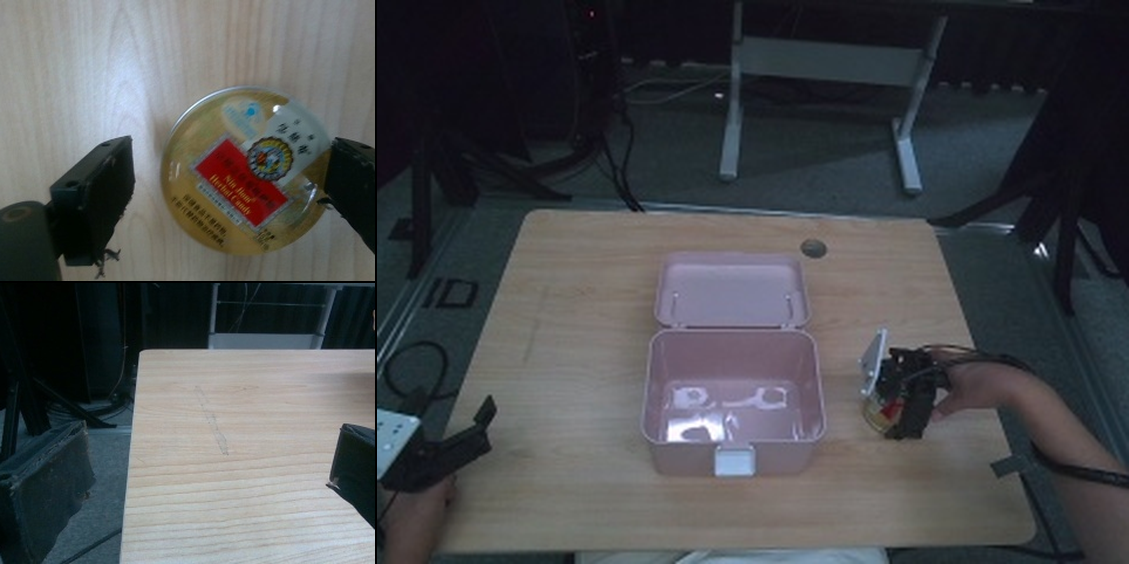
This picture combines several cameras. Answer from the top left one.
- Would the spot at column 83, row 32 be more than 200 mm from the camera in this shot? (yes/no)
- no
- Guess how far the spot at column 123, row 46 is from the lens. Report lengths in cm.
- 11.4 cm
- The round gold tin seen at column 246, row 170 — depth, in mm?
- 101 mm
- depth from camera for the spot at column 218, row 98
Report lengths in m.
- 0.098 m
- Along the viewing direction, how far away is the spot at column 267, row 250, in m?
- 0.108 m
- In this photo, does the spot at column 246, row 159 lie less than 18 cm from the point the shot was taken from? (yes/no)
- yes
